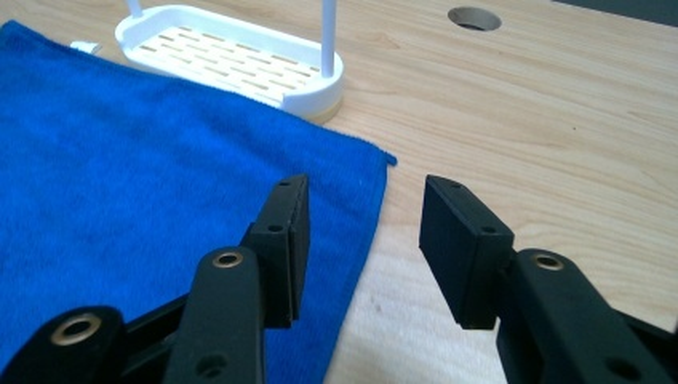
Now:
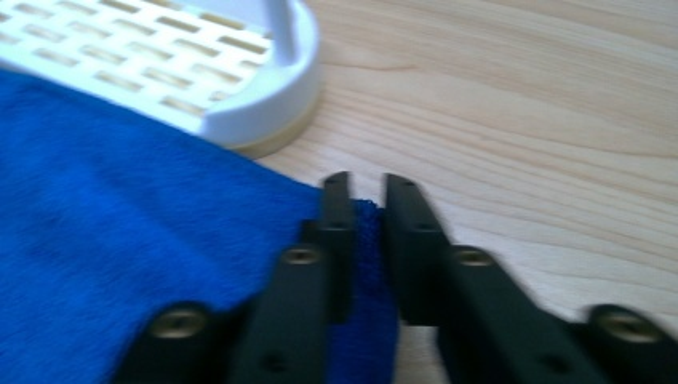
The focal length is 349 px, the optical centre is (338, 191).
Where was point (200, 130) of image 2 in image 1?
[277, 105]
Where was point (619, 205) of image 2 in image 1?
[507, 163]
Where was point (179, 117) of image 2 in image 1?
[263, 99]
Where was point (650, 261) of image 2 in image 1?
[520, 188]
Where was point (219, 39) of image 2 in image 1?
[283, 68]
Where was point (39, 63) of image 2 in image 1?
[179, 71]
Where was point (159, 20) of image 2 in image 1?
[247, 56]
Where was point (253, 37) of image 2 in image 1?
[303, 68]
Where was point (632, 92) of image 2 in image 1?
[520, 112]
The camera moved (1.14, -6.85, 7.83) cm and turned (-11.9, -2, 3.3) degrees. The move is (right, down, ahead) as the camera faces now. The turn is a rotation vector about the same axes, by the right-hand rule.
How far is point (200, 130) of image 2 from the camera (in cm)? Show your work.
Same point in image 1: (277, 105)
Lens distortion: small
Without the rotation = (277, 105) rotated by (11.9, 2, -3.3) degrees = (278, 27)
Shift in y = 27 − 130 = -103 px
Pixels from centre = 27 − 191 = -164 px
Depth = (focal length × move down − pixels from centre × move ahead) ÷ shift = (349 × (-6.85) − (-164) × 7.83) ÷ (-103) = (-2390.65 − (-1284.12)) ÷ (-103) = -1106.53 ÷ (-103) = 10.7 cm
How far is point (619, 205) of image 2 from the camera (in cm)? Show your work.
Same point in image 1: (507, 163)
Lens distortion: small
Without the rotation = (507, 163) rotated by (11.9, 2, -3.3) degrees = (526, 76)
Shift in y = 76 − 205 = -129 px
Pixels from centre = 76 − 191 = -115 px
Depth = (focal length × move down − pixels from centre × move ahead) ÷ shift = (349 × (-6.85) − (-115) × 7.83) ÷ (-129) = (-2390.65 − (-900.45)) ÷ (-129) = -1490.2 ÷ (-129) = 11.6 cm
